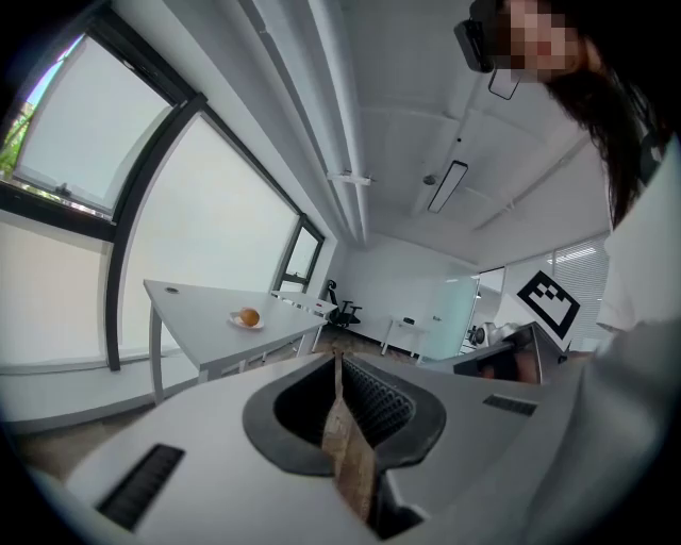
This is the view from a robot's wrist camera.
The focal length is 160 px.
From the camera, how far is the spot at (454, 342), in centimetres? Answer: about 231.1 centimetres
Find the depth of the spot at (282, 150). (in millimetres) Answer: about 745 millimetres
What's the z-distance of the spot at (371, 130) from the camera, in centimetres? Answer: about 80.8 centimetres
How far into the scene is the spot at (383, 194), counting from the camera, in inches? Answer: about 57.4 inches
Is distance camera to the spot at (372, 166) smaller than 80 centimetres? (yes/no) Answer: no
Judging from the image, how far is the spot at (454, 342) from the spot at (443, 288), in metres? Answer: about 0.960 metres
